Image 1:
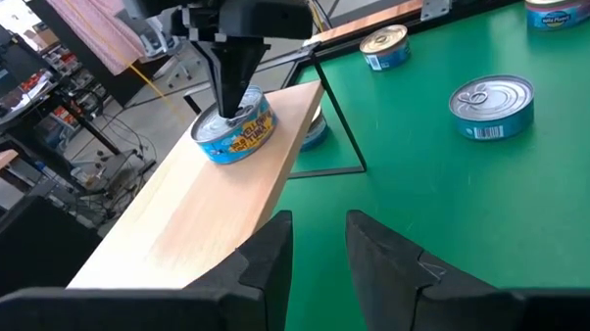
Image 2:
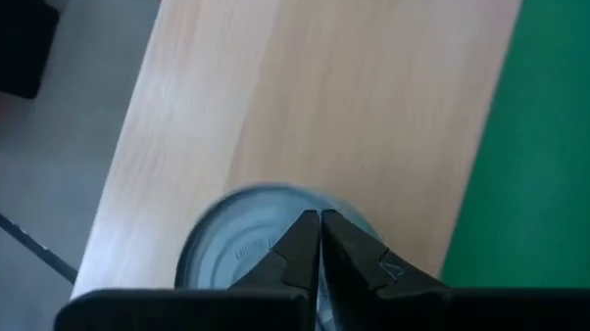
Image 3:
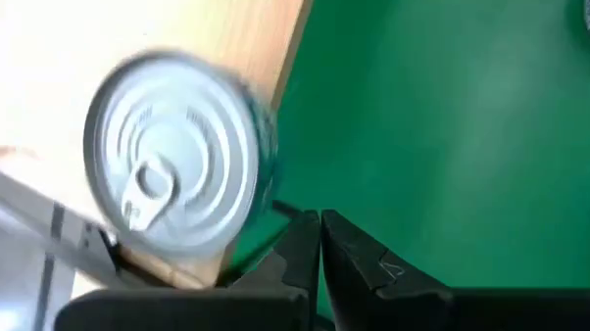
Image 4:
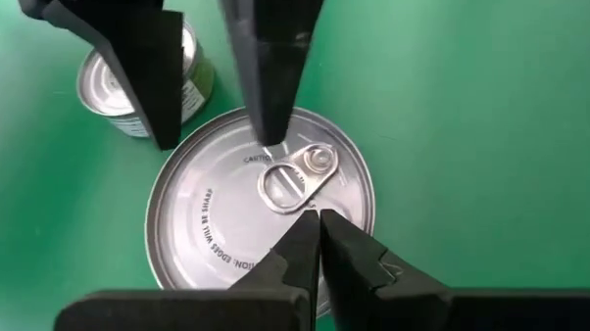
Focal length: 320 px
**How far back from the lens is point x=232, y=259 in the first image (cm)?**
6.9 centimeters

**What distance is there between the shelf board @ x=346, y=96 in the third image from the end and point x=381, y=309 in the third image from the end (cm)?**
10.6 centimeters

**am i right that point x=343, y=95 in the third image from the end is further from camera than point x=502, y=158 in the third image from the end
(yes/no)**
No

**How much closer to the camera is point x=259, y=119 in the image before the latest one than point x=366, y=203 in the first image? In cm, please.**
25.8 centimeters

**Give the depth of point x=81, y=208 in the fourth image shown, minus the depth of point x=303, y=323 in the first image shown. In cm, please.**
-11.4 centimeters

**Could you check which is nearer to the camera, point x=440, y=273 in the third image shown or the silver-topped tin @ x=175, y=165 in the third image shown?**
The silver-topped tin @ x=175, y=165 in the third image shown

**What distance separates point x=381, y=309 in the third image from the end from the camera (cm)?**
5.4 centimeters

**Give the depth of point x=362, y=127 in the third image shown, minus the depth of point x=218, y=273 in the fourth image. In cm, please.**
16.3 centimeters

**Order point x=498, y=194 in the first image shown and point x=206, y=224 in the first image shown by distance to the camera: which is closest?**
Point x=206, y=224 in the first image shown

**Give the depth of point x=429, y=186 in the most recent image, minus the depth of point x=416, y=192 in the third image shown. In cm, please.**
-9.9 centimeters

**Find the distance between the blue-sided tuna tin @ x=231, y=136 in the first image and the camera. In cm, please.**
28.9 centimeters

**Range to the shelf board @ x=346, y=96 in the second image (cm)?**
14.4 centimeters

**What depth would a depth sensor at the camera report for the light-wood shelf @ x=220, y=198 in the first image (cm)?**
28.1 centimeters

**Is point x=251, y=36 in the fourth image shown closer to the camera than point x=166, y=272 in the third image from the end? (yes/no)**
Yes

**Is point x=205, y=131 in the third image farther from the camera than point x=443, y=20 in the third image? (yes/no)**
No

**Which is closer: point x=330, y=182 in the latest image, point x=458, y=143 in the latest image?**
Point x=330, y=182 in the latest image

